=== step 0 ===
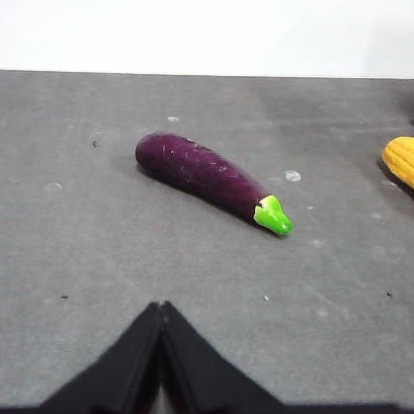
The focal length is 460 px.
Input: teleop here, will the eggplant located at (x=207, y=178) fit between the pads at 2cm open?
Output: No.
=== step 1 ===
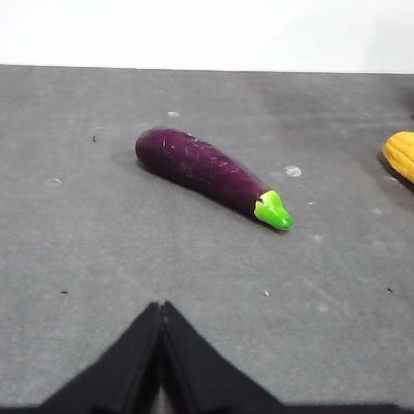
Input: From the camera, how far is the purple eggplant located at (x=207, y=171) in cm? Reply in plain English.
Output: The depth is 38.9cm.
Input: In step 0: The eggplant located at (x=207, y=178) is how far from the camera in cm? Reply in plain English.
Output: 39.0cm.
